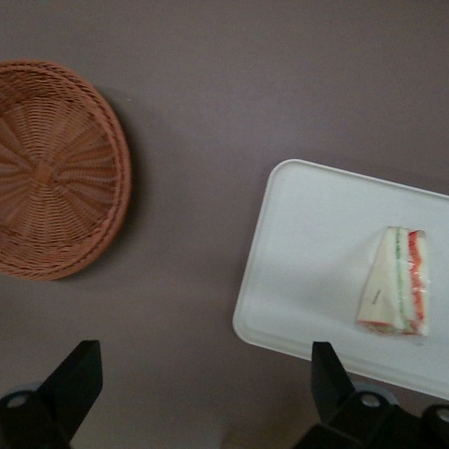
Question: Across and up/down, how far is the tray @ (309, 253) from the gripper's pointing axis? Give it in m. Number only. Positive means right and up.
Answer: [0.114, -0.037]

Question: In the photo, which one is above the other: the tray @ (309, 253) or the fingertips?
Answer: the tray @ (309, 253)

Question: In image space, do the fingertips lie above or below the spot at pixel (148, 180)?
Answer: below

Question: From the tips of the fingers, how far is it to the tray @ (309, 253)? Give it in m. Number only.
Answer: 0.353

